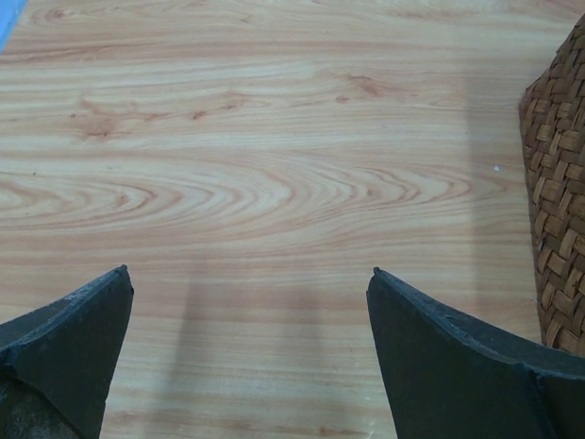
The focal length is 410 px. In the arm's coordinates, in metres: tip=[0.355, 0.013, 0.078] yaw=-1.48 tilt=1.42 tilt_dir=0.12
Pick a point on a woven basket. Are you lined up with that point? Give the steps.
Woven basket: pixel (584, 106)
Spot straight below the gripper: (268, 330)
Error right in the picture ~ 0.150 m
Error up in the picture ~ 0.082 m
Picture right, in the arm's axes = (cos(yaw), sin(yaw)) = (cos(-1.48), sin(-1.48)) = (0.091, -0.996)
Picture up, in the arm's axes = (-sin(yaw), cos(yaw)) = (0.996, 0.091)
Move = error right * picture right + error up * picture up = 0.150 * (0.091, -0.996) + 0.082 * (0.996, 0.091) = (0.095, -0.142) m
New position = tip + move = (0.355, 0.013) + (0.095, -0.142) = (0.450, -0.129) m
Length of the move = sqrt(0.095**2 + (-0.142)**2) = 0.171 m
Lined up (within 0.02 m)? 0.171 >= 0.02, so no
